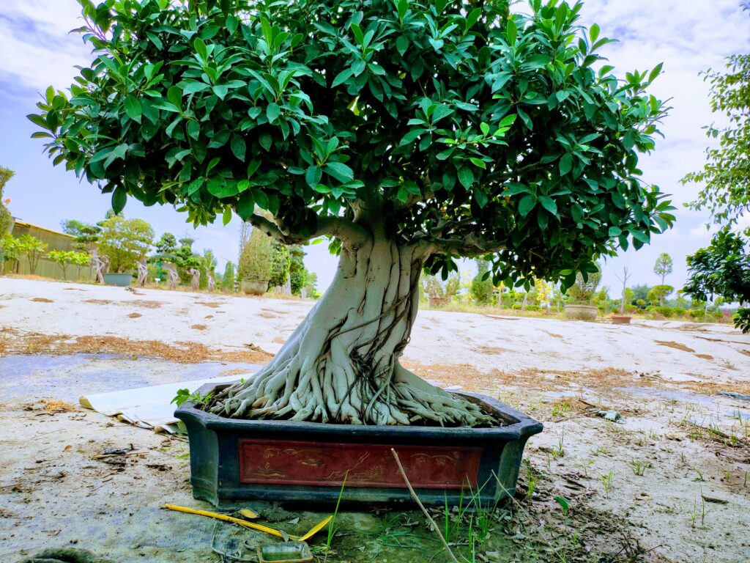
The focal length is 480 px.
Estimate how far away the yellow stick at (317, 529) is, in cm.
191.0
